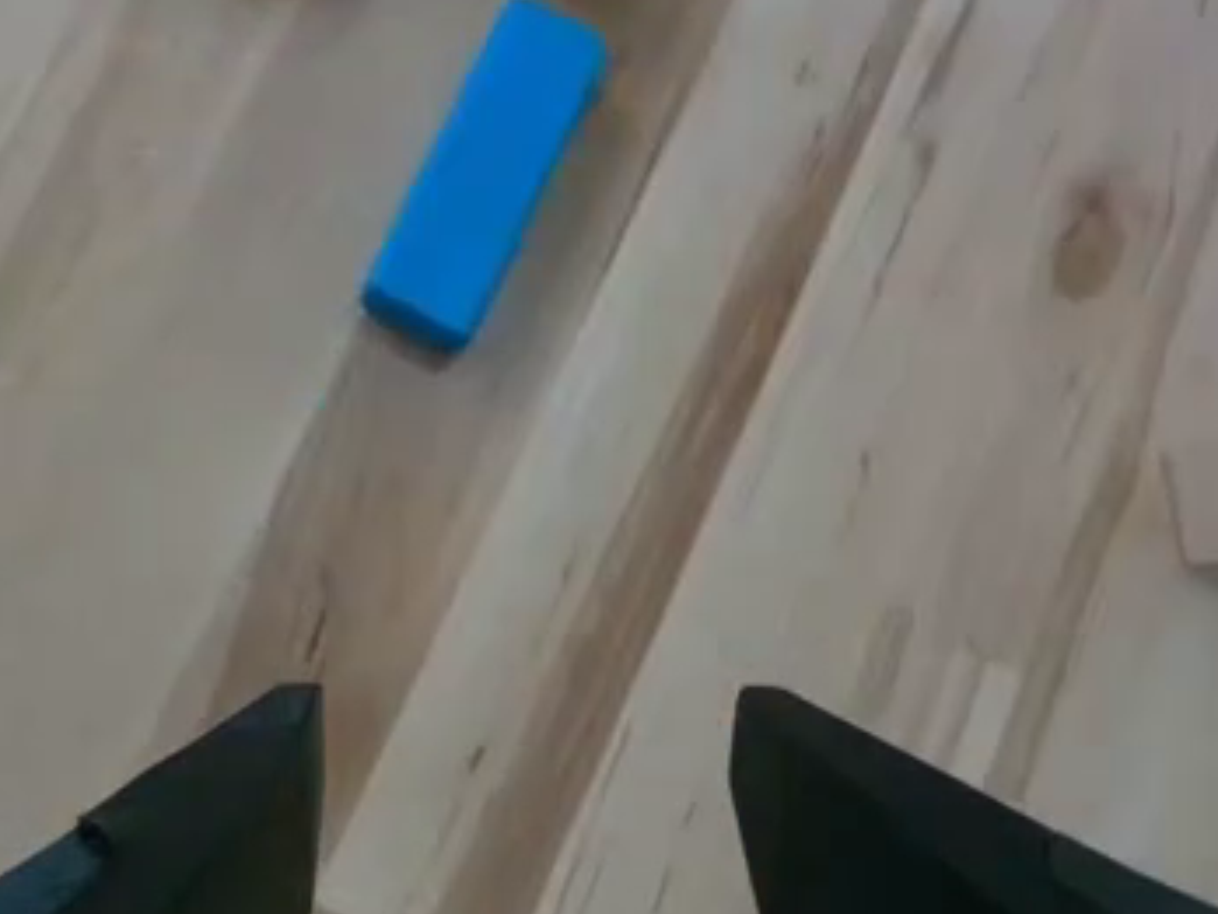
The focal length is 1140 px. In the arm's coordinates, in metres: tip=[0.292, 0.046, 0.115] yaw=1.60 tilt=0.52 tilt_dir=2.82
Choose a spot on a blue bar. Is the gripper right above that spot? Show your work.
Blue bar: pixel (491, 166)
Going straight down, the gripper lands at: (377, 724)
Gap right in the picture ≈ 0.021 m
Gap up in the picture ≈ 0.115 m
Picture right, in the arm's axes = (cos(yaw), sin(yaw)) = (cos(1.60), sin(1.60)) = (-0.029, 1.000)
Picture up, in the arm's axes = (-sin(yaw), cos(yaw)) = (-1.000, -0.029)
Move = gap right · picture right + gap up · picture up = 0.021 · (-0.029, 1.000) + 0.115 · (-1.000, -0.029) = (-0.116, 0.018) m
Goal = tip + move = (0.292, 0.046) + (-0.116, 0.018) = (0.176, 0.064) m
Length of the move = √((-0.116)² + 0.018²) = 0.117 m
Lined up (within 0.02 m)? 0.117 ≥ 0.02, so no
